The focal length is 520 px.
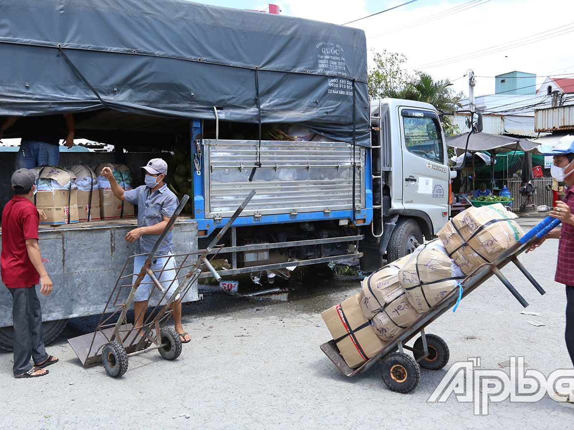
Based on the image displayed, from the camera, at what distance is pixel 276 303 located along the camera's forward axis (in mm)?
6831

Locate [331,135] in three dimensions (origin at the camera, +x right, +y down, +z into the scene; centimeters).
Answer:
(57, -102, 669)

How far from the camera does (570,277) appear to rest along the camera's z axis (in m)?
3.50

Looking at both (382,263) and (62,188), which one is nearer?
(62,188)

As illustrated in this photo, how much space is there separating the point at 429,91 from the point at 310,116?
44.2ft

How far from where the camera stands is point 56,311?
4.87m

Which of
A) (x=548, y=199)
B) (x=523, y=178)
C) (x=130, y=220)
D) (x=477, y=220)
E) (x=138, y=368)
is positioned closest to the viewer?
(x=477, y=220)

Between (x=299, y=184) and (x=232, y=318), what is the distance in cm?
179

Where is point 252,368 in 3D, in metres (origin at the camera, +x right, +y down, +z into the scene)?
(-0.29, 1.31, 4.44)

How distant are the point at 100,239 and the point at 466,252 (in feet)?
11.1

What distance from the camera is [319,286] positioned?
783 cm

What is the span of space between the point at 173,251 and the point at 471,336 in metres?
3.13

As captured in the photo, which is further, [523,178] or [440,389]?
[523,178]

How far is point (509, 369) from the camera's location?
14.3 feet

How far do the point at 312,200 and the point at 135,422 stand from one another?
146 inches

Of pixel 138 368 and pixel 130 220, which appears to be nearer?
pixel 138 368

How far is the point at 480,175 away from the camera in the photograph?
21.2 m

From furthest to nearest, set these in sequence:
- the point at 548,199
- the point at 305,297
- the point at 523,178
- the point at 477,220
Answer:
the point at 548,199, the point at 523,178, the point at 305,297, the point at 477,220

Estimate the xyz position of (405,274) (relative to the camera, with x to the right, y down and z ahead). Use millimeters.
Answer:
(853, 432, 3784)

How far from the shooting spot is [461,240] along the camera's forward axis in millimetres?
3723

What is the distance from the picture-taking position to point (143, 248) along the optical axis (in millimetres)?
4998

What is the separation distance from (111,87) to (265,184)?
6.57ft

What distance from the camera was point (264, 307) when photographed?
6582 millimetres
